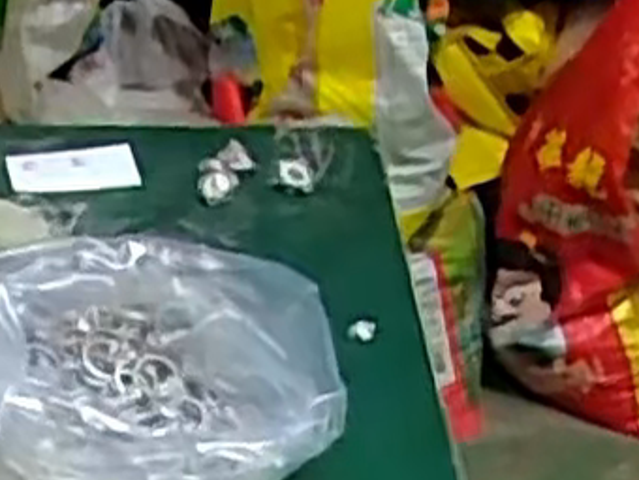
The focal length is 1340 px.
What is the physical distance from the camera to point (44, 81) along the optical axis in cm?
165.4

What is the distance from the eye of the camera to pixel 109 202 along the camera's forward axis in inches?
30.59

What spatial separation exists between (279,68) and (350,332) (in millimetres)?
1161

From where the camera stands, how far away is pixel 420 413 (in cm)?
60.3

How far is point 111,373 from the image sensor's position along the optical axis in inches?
21.46

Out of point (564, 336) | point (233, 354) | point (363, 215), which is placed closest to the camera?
point (233, 354)

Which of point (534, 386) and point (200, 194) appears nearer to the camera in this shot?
point (200, 194)

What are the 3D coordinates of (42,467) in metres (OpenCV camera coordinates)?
(-0.102, 0.084, 0.488)

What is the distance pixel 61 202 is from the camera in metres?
0.768

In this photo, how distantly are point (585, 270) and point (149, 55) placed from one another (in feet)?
2.144

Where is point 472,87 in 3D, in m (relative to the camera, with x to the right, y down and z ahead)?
(0.220, -0.223, 2.000)

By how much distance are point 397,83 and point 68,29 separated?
42.6cm

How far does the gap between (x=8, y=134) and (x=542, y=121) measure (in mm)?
1091

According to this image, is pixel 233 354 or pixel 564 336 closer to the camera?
pixel 233 354

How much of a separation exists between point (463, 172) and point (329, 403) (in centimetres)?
154.9

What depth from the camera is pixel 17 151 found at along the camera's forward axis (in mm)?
831

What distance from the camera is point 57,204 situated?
76.7 cm

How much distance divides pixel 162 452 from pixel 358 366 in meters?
0.158

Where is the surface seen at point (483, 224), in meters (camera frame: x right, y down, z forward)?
(0.221, -0.022, 1.887)

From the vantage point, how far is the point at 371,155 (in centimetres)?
84.3

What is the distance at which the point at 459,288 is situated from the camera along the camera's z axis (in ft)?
6.149

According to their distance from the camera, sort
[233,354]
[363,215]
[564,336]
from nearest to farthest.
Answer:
[233,354] → [363,215] → [564,336]

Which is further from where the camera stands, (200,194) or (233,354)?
(200,194)
